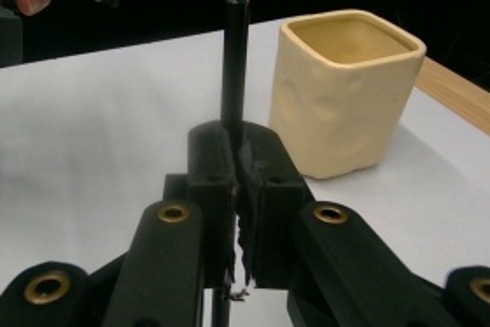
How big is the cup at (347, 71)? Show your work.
Physical span ≈ 13.4 cm
Edge pixels: (335, 176), (355, 11)
Span in pixels = √((355 − 335)² + (176 − 11)²) = 166 px
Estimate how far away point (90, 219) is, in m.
0.293
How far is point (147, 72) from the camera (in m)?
0.456
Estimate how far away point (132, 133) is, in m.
0.370
